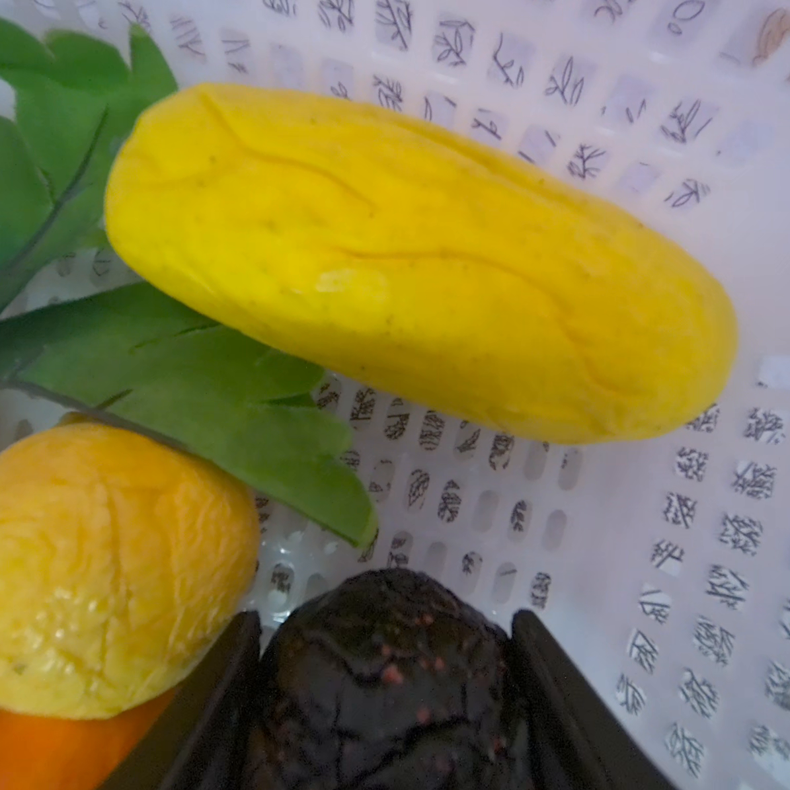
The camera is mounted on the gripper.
To keep clear of the orange fruit near (17, 753), should the operator jog the gripper to the right or left, as seen in the camera image? -> Right.
Suppose someone exchanges the positions of the yellow round fruit near (100, 557) and the yellow toy fruit near (387, 249); where would the yellow toy fruit near (387, 249) sit relative to the yellow round fruit near (100, 557) in the photo, left or right? -> Left.
A gripper sweeps horizontally across the image from the left edge to the right edge. Which does it pass first, the yellow toy fruit near (387, 249) or the yellow round fruit near (100, 557)? -> The yellow round fruit.
If a tool sits on the left side of the orange fruit near (17, 753) in the camera's view and pushes it sideways, will the orange fruit near (17, 753) move away from the gripper? -> No.
